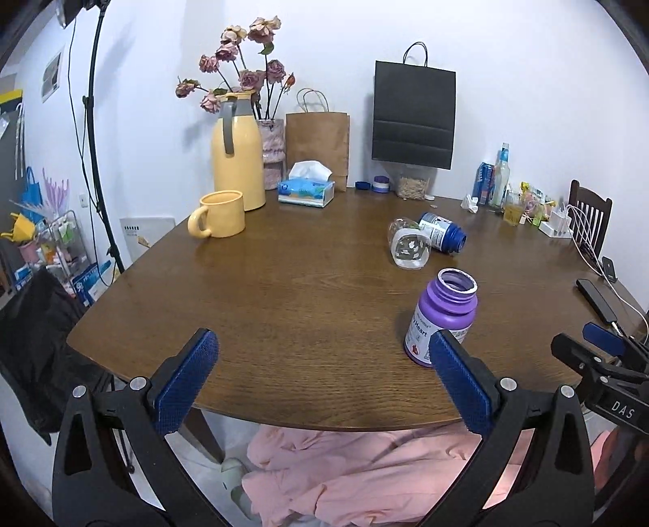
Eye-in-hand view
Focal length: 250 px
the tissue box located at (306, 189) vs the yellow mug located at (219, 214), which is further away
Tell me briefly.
My answer is the tissue box.
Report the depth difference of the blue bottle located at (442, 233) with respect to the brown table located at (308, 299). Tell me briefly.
Roughly 0.096 m.
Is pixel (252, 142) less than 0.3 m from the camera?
no
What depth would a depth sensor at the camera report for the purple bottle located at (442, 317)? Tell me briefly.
The purple bottle located at (442, 317) sits about 0.206 m away.
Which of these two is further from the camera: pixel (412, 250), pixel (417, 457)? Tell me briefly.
Pixel (412, 250) is deeper.
